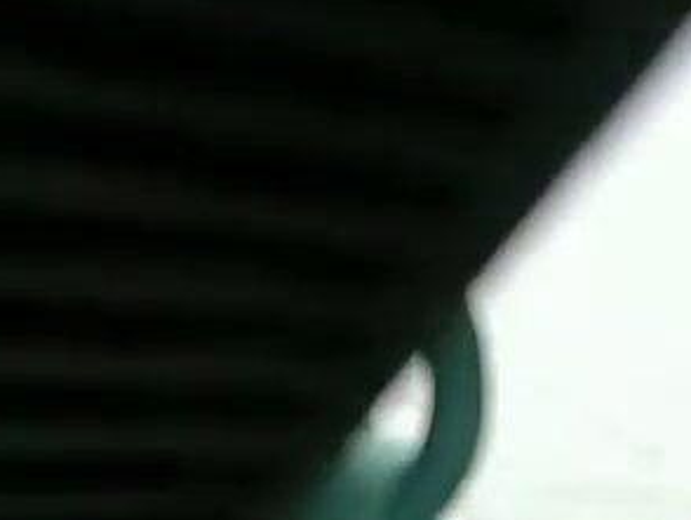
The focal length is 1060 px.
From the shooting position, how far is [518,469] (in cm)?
32.3

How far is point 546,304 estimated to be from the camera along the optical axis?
1.296 ft

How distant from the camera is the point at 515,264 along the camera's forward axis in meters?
0.42

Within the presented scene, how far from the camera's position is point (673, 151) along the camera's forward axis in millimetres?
492

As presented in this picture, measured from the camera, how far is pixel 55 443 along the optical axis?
64 mm

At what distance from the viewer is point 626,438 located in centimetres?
33.4

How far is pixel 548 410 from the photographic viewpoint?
345mm

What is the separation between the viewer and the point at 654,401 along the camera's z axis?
1.144ft

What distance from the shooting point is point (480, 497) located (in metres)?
0.31
